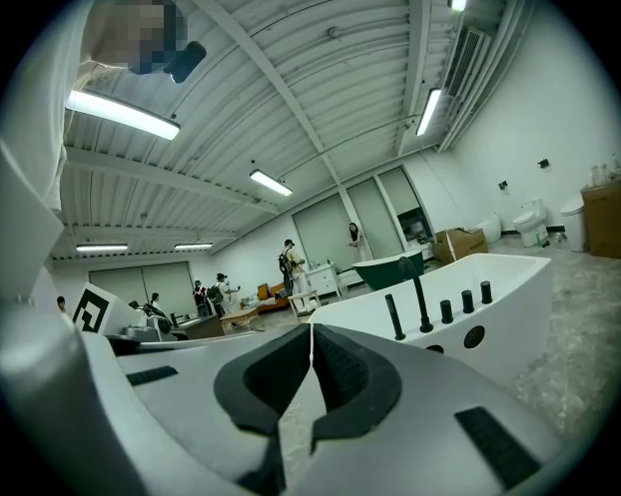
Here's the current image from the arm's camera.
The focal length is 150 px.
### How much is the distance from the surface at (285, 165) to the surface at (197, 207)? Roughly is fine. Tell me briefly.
About 2.1m, straight-line.

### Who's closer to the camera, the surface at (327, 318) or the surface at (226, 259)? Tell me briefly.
The surface at (327, 318), it seems.

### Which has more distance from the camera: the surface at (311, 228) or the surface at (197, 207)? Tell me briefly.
That's the surface at (311, 228).

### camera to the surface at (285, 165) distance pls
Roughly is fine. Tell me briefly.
2.7m, roughly.

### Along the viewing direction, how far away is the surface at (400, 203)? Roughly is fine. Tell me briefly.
3.6m or so.

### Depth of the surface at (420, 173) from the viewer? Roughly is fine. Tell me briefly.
About 3.2m from the camera.

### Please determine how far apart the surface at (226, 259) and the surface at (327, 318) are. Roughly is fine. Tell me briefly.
My estimate is 5.5m.

